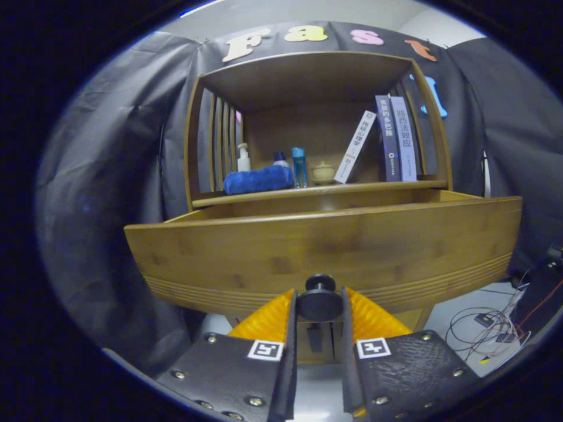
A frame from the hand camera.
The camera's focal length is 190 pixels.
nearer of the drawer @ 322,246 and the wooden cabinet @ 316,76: drawer
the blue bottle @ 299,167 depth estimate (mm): 598
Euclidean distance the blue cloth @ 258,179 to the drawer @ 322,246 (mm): 328
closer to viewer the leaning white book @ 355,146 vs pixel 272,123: leaning white book @ 355,146
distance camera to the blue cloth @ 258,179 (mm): 448
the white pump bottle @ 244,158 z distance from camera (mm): 612
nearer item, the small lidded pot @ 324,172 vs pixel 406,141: pixel 406,141
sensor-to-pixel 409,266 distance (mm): 144
